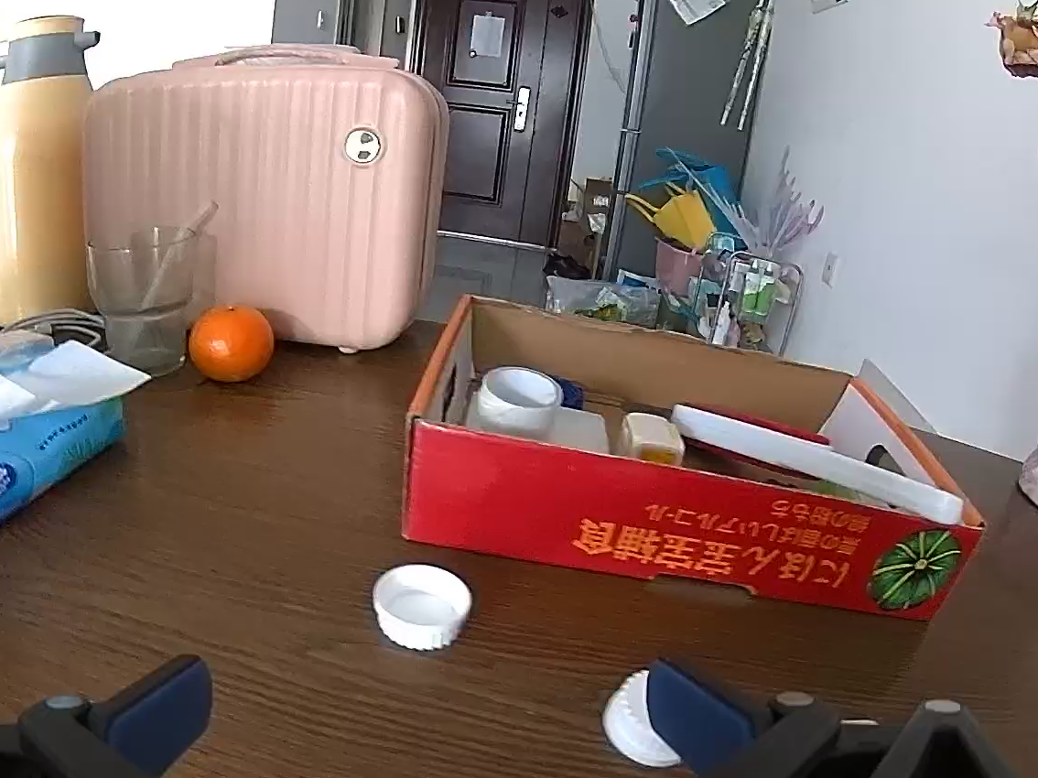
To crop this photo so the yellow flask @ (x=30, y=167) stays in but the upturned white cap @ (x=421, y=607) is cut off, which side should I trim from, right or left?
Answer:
right
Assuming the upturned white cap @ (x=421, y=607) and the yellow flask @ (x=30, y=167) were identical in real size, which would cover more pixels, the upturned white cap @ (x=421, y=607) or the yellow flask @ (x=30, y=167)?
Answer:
the upturned white cap
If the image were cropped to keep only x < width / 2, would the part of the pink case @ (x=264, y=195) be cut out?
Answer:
no
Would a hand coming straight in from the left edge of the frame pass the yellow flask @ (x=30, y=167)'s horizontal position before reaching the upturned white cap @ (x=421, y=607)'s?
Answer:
yes
